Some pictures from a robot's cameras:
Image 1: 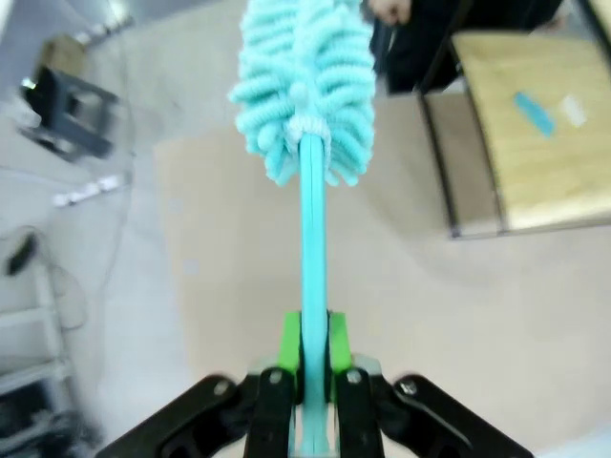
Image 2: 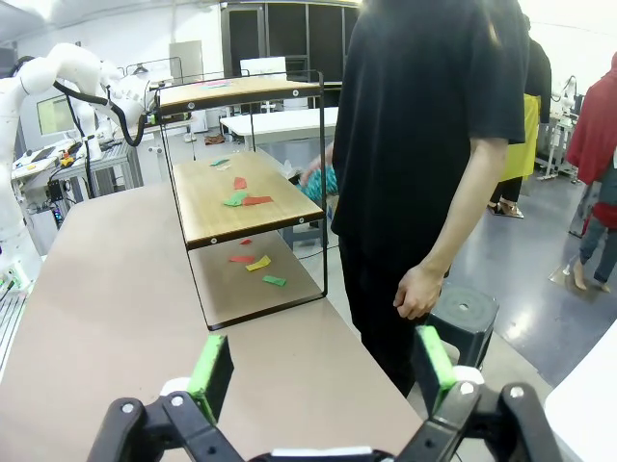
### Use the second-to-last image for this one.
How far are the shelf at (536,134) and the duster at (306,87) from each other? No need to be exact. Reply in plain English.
About 0.25 metres.

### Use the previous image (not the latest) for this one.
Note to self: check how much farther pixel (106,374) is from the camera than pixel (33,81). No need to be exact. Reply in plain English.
Pixel (106,374) is 0.37 metres farther back.

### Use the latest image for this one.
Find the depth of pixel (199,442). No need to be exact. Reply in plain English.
Approximately 0.08 metres.

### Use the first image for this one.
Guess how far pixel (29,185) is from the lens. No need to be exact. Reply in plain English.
Somewhere near 1.50 metres.

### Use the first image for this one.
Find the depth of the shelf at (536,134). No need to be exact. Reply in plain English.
Around 0.27 metres.

